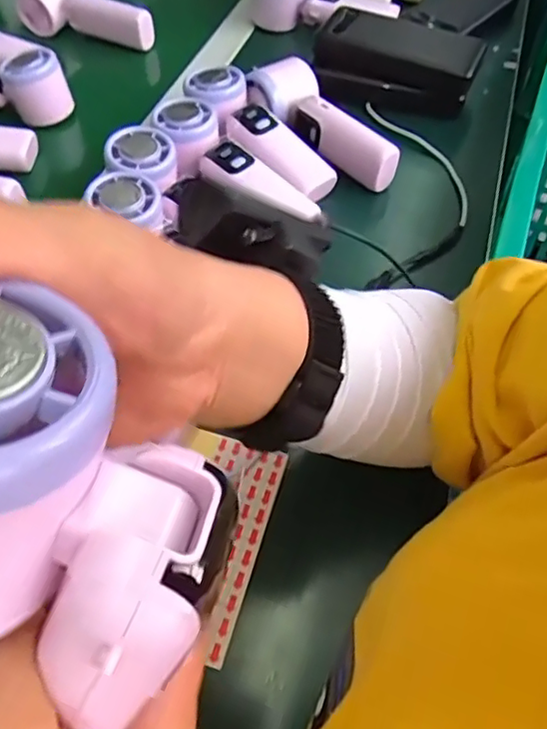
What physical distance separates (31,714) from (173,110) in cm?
46.5

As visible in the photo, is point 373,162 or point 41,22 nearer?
point 373,162

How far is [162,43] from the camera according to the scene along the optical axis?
0.91 meters

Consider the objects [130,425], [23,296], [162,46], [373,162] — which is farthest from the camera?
[162,46]

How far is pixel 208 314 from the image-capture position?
0.17 metres

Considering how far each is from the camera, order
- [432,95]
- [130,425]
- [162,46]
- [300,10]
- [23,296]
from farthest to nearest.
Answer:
[162,46] → [300,10] → [432,95] → [130,425] → [23,296]

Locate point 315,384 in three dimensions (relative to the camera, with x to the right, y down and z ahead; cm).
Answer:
(1.6, 0.7, 21.8)

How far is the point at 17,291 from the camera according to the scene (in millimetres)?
119

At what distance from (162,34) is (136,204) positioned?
0.64 metres

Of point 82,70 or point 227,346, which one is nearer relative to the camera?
point 227,346

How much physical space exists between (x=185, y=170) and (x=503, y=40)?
40.9 cm

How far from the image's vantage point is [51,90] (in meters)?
0.54

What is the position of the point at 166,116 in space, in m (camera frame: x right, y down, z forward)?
(-0.090, -0.207, 0.474)

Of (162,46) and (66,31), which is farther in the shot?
(162,46)

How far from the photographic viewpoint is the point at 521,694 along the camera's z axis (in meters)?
0.19

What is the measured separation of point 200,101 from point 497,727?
1.532 feet

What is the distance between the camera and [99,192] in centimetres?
41.6

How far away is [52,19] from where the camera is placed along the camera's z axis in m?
0.65

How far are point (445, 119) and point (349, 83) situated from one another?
9.9cm

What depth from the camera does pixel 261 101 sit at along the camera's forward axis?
1.661 feet

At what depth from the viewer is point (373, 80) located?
0.55 m

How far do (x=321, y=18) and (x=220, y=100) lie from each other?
249 mm

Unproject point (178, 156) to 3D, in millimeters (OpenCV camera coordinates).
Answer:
(-77, -168, 460)
